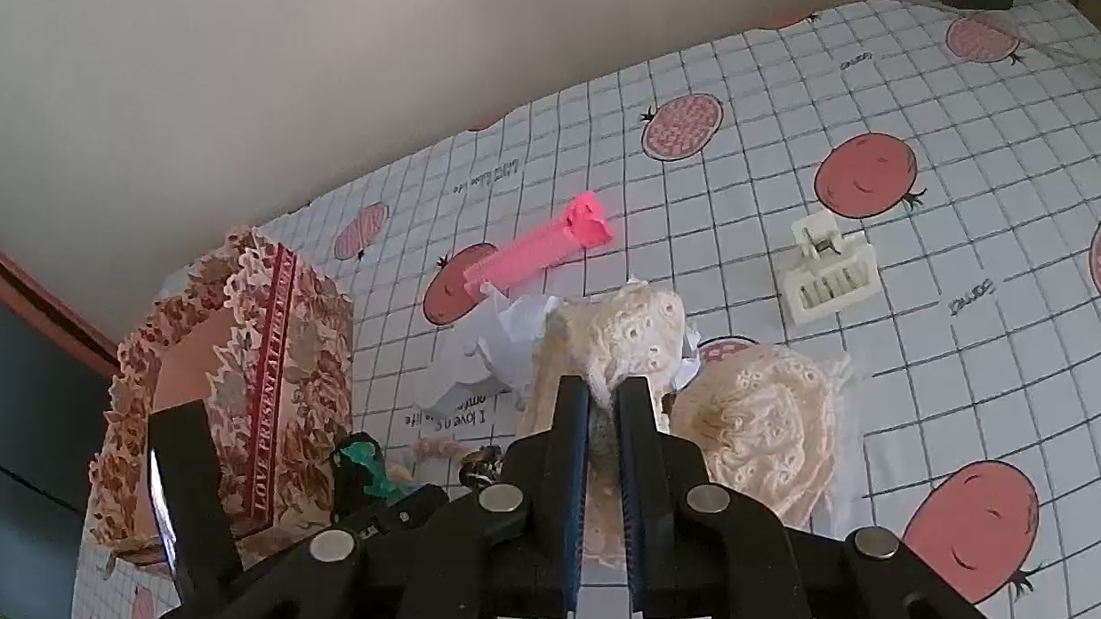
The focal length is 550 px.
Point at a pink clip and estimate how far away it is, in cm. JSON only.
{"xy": [583, 228], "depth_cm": 33.3}
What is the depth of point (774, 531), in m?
0.067
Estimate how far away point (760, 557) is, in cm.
6.2
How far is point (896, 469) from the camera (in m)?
0.195
